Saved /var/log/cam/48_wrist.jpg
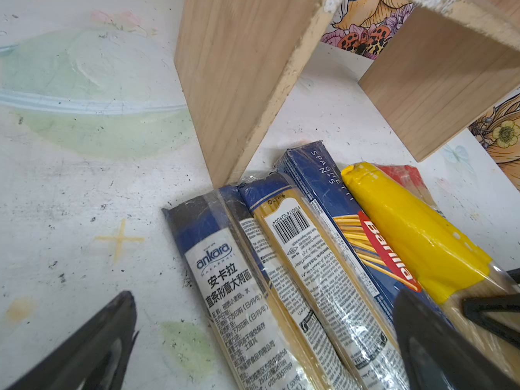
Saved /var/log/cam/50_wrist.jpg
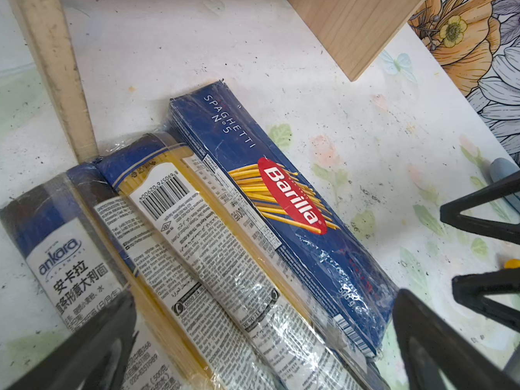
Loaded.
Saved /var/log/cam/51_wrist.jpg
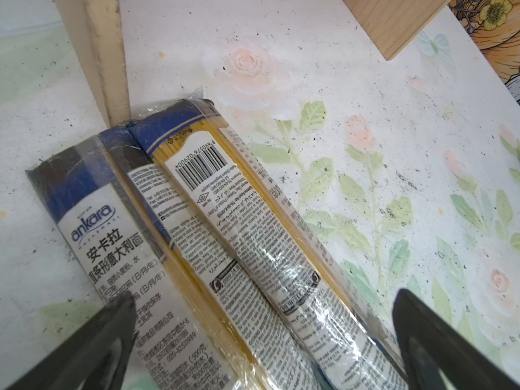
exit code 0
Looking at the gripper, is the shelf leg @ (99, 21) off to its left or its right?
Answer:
With respect to the fingers, the shelf leg @ (99, 21) is located on the left.
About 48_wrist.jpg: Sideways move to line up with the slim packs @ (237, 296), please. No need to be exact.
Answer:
Compared with the fingertips, the slim packs @ (237, 296) sits off to the side by 2 centimeters left.
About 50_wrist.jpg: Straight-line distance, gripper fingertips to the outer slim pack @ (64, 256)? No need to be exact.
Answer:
Measured at the fingertips, my distance to the outer slim pack @ (64, 256) is 14 centimeters.
